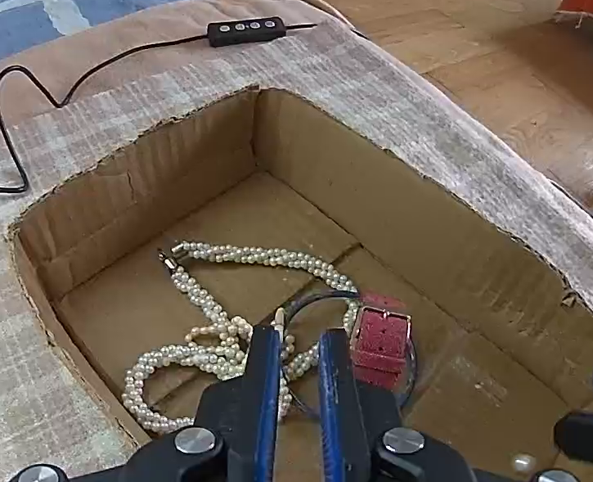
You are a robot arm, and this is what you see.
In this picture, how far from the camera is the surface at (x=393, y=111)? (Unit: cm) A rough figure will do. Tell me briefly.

The scene depth at the surface at (x=393, y=111) is 37cm.

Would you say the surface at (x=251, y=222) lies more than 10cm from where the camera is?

yes

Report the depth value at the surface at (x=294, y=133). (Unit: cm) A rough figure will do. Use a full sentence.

Relative to the camera, the surface at (x=294, y=133) sits at a depth of 28cm.

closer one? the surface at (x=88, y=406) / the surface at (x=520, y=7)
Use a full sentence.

Comparing the surface at (x=88, y=406) with the surface at (x=520, y=7), the nearer to the camera is the surface at (x=88, y=406).

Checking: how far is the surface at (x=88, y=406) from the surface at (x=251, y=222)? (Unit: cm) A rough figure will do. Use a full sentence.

The distance from the surface at (x=88, y=406) to the surface at (x=251, y=222) is 13cm.

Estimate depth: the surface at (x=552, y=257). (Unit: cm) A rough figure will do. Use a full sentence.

In this image, the depth of the surface at (x=552, y=257) is roughly 30cm.

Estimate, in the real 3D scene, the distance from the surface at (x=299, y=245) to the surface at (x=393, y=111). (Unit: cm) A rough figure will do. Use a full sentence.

Taking depth into account, the surface at (x=299, y=245) and the surface at (x=393, y=111) are 15cm apart.

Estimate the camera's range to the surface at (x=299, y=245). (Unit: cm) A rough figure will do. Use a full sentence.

The estimated depth of the surface at (x=299, y=245) from the camera is 27cm.

